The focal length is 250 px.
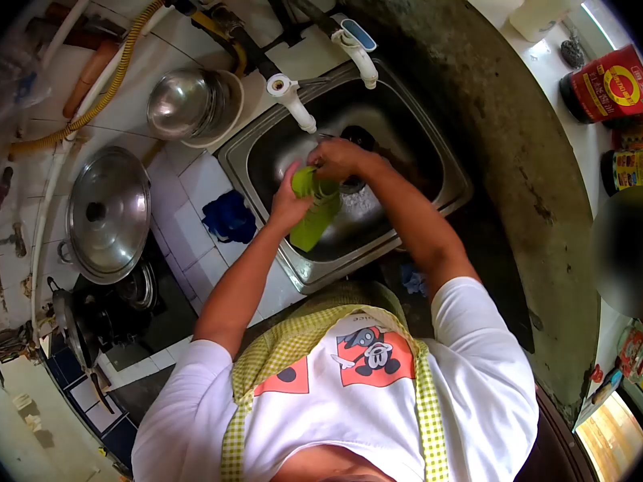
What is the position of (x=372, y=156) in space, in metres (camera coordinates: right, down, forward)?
(0.083, -0.138, 0.383)

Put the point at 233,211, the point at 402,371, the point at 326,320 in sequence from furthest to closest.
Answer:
the point at 233,211
the point at 326,320
the point at 402,371

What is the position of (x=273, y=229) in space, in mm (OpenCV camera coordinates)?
(-81, -20, 418)

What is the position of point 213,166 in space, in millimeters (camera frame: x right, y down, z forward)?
(-274, -192, 566)

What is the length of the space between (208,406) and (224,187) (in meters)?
0.501

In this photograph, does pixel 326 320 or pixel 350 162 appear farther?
pixel 350 162

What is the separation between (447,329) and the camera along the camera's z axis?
0.224 metres

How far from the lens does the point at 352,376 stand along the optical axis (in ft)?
0.676

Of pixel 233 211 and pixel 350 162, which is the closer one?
pixel 350 162

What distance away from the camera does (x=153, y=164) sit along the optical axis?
598 mm

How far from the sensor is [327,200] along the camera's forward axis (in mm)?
587

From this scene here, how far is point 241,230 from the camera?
0.553 meters

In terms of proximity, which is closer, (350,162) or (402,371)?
(402,371)

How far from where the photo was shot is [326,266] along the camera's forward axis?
566 mm

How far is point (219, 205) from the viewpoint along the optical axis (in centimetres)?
56.5

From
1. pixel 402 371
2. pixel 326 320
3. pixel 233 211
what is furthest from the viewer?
pixel 233 211

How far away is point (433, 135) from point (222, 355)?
0.577 metres

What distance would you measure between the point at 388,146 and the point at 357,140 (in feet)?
0.388

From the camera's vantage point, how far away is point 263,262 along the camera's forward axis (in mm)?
400

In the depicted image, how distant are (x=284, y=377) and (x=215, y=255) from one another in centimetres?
47.4

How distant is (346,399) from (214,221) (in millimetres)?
500

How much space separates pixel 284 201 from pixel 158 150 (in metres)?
0.484

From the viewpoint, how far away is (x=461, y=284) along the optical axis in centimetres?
24.7
